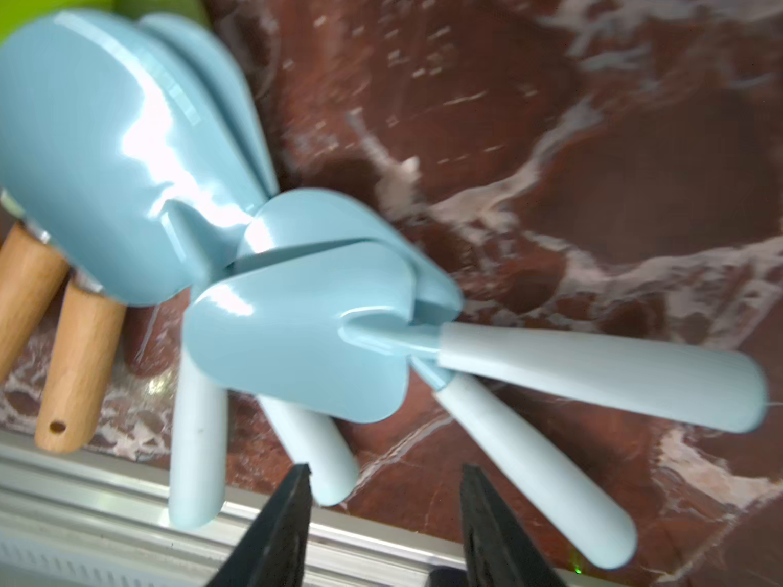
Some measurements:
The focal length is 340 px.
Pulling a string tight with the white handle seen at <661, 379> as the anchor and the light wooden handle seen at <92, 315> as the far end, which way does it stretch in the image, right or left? left
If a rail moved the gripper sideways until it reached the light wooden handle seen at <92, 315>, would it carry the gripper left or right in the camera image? left
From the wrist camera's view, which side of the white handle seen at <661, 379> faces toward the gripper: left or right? left
